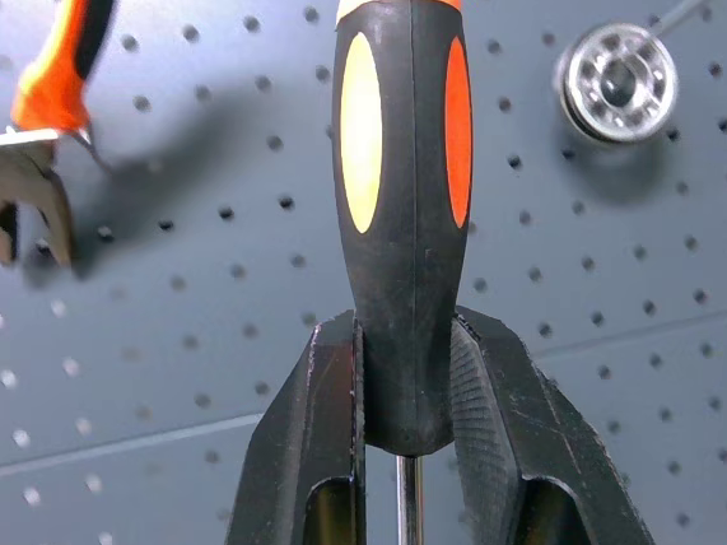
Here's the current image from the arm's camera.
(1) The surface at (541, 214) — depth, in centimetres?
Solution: From the lens, the surface at (541, 214) is about 22.6 centimetres away.
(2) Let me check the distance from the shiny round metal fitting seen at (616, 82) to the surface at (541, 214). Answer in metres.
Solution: Straight-line distance, the shiny round metal fitting seen at (616, 82) to the surface at (541, 214): 0.064 metres.
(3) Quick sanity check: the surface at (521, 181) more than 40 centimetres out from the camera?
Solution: no
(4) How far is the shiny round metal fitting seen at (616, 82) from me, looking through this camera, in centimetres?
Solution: The shiny round metal fitting seen at (616, 82) is at a depth of 21.5 centimetres.
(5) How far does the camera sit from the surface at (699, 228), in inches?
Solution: The estimated depth of the surface at (699, 228) from the camera is 9.3 inches.
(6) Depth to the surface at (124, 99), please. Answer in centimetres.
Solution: From where the picture was taken, the surface at (124, 99) is about 20.3 centimetres away.
